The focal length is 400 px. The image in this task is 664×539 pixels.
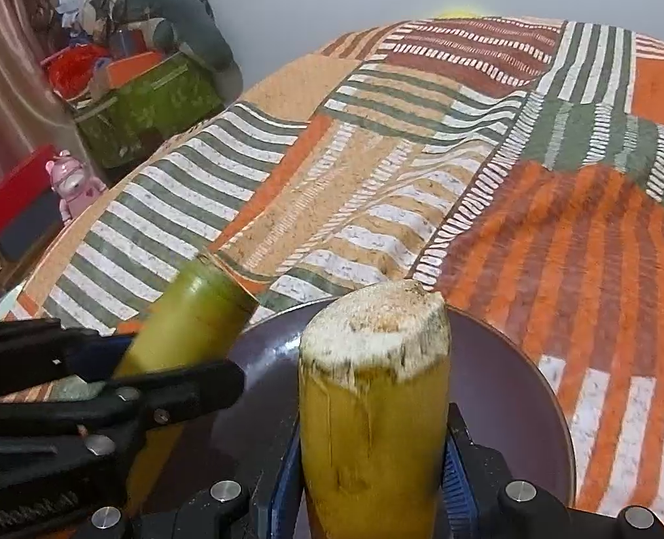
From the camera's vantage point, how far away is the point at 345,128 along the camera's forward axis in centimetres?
37.9

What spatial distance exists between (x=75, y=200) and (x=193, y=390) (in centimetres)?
91.2

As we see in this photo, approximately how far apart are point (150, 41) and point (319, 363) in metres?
1.582

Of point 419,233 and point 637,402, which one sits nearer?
point 637,402

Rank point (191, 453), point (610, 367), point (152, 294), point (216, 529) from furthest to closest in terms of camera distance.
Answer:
1. point (152, 294)
2. point (191, 453)
3. point (610, 367)
4. point (216, 529)

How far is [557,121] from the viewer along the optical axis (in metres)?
0.312

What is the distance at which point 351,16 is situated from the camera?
1137mm

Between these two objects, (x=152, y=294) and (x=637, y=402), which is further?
(x=152, y=294)

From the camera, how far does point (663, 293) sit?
6.69 inches

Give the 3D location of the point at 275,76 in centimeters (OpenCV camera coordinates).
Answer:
(-6.9, -22.9, 43.8)

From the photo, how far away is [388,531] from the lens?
0.268 feet

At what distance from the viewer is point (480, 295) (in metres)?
0.212

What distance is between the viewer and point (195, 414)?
0.119 metres

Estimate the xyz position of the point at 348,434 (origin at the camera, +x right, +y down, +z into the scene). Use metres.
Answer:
(0.003, 0.033, 0.076)

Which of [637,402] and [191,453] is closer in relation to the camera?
[637,402]

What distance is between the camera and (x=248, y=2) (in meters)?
1.218

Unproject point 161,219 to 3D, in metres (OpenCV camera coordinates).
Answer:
(-0.154, -0.048, 0.342)

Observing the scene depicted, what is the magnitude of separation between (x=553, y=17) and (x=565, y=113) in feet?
2.913

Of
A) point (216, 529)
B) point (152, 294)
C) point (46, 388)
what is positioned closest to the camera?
point (216, 529)

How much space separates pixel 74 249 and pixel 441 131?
1.189 ft

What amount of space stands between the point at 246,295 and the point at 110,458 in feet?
0.261

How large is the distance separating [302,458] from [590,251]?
21.0 cm

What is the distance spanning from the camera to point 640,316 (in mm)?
165
